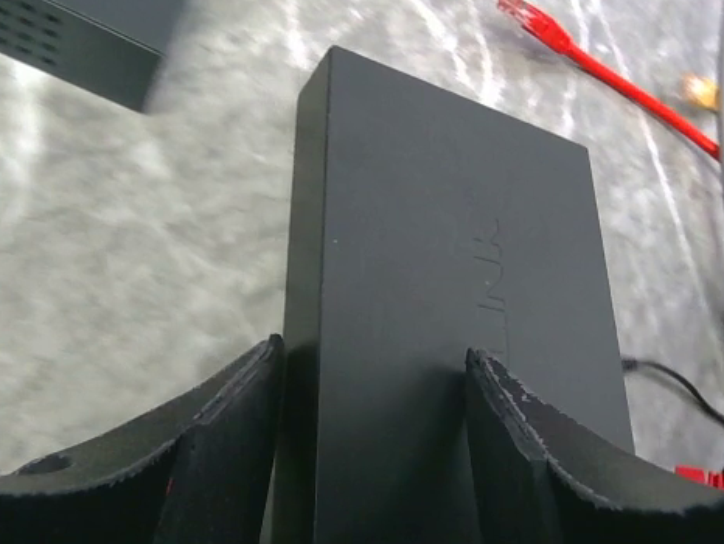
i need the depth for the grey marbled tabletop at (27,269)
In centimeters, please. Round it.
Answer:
14
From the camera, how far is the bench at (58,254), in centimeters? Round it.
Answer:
14
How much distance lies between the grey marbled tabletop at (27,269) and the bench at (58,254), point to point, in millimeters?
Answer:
7
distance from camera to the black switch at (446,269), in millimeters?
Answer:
161
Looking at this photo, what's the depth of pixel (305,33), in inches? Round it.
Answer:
8
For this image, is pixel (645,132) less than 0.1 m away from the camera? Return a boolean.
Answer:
False
